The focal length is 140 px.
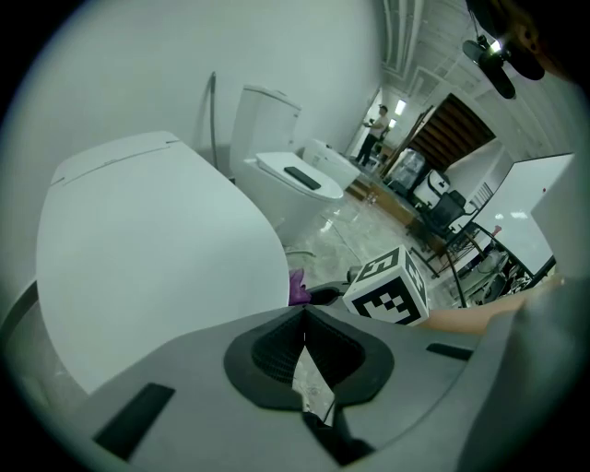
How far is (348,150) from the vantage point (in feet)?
10.869

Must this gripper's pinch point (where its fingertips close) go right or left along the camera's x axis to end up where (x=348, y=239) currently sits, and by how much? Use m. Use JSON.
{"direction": "right", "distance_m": 0.446}

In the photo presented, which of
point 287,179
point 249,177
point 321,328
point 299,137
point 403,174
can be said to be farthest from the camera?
point 403,174

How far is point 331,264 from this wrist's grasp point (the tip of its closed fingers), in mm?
894

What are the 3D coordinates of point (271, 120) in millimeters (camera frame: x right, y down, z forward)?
(-141, -583, 565)

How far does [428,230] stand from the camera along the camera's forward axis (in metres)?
2.119

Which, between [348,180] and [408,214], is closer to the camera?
[348,180]

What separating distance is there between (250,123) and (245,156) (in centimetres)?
15.4

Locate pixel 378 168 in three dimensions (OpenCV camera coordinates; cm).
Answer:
(217.4, -193.7, 335.4)

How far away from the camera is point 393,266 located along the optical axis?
4.44 inches

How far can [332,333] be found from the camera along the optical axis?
0.236ft

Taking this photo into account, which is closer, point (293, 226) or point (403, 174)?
point (293, 226)

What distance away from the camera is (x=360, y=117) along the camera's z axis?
251.9 centimetres

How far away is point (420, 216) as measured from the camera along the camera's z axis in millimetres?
2291

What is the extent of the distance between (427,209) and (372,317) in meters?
3.085

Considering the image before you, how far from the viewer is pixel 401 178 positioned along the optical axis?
294.6cm

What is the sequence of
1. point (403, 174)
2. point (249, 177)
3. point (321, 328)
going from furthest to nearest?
point (403, 174) → point (249, 177) → point (321, 328)

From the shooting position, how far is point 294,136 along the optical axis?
52.50 inches

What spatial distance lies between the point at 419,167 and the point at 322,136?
2.767 meters

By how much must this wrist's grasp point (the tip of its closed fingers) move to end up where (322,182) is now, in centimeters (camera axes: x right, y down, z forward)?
(10.7, -34.4, 58.2)

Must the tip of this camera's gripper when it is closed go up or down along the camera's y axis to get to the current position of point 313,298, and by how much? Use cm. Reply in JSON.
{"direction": "down", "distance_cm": 5.2}

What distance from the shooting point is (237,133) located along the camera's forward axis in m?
0.552

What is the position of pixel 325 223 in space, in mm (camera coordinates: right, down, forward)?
(246, -137, 1310)

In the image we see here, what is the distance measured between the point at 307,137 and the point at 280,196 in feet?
4.700

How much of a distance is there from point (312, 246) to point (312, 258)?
0.111 meters

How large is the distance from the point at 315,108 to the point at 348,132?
177.0 cm

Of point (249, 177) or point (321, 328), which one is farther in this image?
point (249, 177)
